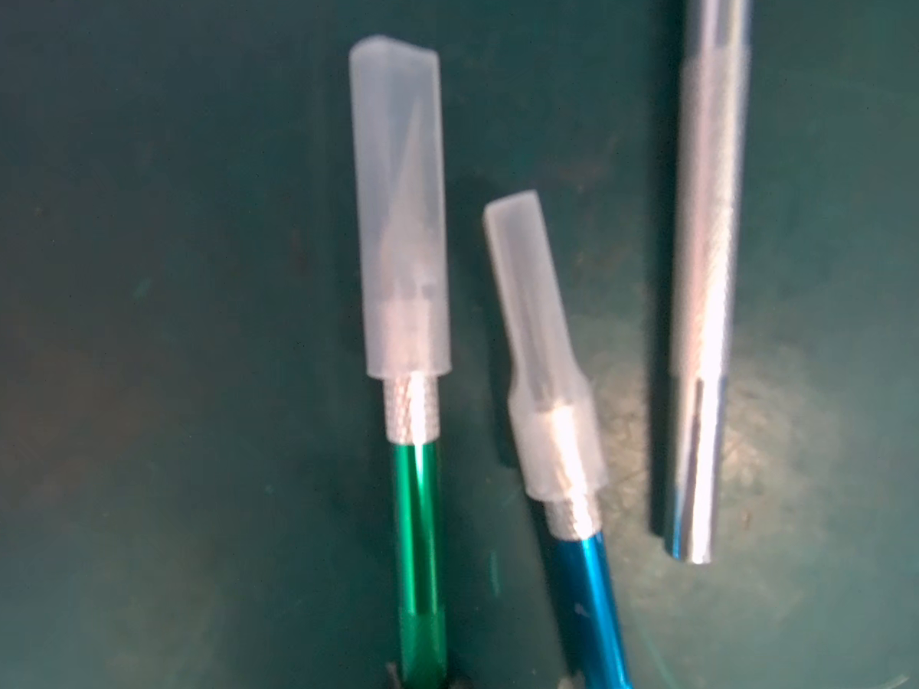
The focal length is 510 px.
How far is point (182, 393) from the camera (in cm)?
8.5
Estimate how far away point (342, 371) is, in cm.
8.3
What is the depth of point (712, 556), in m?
0.084
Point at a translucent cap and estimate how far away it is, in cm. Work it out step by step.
Pixel: (392, 70)
Opposite edges: (358, 208), (443, 204)
Span in pixels = sqrt((443 - 358)**2 + (208 - 204)**2) = 85 px
True span ~ 1.2 cm
Depth = focal length * true span / span in pixels = 510 * 1.2 / 85 = 7.2 cm
